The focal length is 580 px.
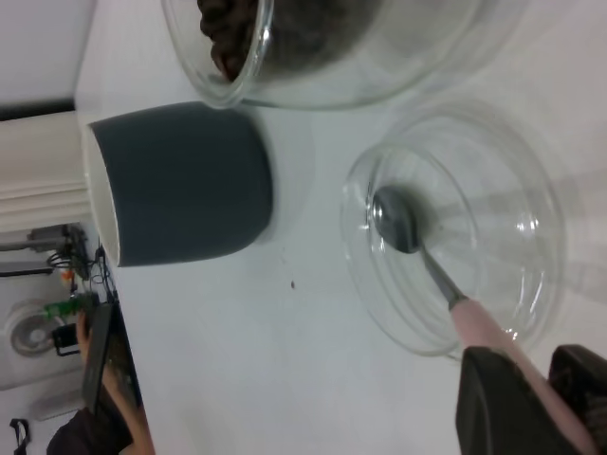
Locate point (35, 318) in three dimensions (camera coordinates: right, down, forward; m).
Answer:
(-1.263, 0.408, 2.797)

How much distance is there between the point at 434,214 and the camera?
0.698 ft

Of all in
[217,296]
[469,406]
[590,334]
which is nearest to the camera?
[469,406]

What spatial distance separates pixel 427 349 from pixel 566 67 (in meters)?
0.123

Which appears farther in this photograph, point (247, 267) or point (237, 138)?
point (247, 267)

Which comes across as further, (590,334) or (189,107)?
(189,107)

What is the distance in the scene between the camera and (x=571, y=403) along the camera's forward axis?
11.7 centimetres

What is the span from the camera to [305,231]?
309 millimetres

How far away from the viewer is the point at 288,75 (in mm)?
167

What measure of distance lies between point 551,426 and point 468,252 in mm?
114

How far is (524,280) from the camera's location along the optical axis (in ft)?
0.600

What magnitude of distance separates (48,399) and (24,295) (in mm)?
530

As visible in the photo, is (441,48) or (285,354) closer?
(441,48)

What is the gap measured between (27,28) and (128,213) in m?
0.513

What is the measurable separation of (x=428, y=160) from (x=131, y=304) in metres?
0.707

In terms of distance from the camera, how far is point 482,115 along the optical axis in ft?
0.604

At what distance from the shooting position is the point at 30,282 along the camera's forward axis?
9.187ft

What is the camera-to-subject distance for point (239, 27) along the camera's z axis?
0.547 ft

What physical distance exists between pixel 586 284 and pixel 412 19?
10.5cm

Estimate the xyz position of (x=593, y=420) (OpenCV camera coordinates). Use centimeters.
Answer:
(5.6, 3.5, 11.0)

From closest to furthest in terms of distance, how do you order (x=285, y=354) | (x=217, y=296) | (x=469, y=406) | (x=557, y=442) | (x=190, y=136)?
(x=557, y=442)
(x=469, y=406)
(x=190, y=136)
(x=285, y=354)
(x=217, y=296)

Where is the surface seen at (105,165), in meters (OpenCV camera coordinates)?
(-0.096, -0.034, 0.289)

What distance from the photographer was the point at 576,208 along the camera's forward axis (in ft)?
0.531
